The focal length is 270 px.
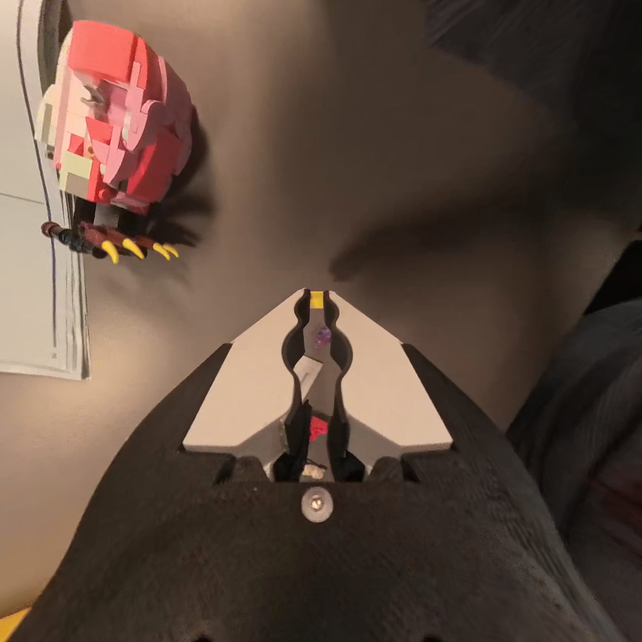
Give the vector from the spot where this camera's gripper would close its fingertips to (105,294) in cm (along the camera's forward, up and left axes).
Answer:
(0.7, 0.1, 12.8)

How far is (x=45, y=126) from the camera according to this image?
0.120 meters

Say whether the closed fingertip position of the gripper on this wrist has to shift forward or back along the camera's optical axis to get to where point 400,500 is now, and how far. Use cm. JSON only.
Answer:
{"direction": "back", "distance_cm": 10.1}

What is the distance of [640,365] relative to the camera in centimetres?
22.2

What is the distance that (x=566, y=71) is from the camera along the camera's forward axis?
0.496 ft

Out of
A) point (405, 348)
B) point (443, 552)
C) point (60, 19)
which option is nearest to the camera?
point (443, 552)

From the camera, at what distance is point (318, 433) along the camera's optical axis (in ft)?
0.656

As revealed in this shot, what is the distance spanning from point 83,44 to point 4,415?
0.215 metres

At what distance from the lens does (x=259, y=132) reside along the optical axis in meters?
0.144

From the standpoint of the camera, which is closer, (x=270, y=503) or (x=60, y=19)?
(x=270, y=503)

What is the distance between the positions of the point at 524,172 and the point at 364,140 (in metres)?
0.102

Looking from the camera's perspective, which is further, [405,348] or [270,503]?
[405,348]

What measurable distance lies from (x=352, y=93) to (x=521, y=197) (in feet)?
0.395

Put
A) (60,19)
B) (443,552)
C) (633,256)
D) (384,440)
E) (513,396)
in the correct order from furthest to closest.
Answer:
1. (633,256)
2. (513,396)
3. (60,19)
4. (384,440)
5. (443,552)

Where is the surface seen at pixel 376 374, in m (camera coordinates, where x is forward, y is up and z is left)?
(0.083, -0.017, -0.017)

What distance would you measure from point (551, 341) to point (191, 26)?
0.961ft

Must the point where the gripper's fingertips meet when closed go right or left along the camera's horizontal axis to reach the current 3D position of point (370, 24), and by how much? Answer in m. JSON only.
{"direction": "right", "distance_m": 0.025}

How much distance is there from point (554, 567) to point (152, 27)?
231mm

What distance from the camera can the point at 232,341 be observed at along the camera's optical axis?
0.098 meters

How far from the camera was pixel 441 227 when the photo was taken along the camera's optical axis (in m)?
0.170

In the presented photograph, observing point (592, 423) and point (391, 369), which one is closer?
point (391, 369)

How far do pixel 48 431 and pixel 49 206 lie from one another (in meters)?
0.146

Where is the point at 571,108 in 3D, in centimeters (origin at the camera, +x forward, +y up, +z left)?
(15.7, 12.4, -14.6)

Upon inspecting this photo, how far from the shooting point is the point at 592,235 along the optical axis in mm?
182

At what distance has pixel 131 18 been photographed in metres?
0.125

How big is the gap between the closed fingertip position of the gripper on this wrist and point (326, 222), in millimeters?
45

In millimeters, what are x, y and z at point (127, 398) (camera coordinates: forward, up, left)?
(180, -52, 129)
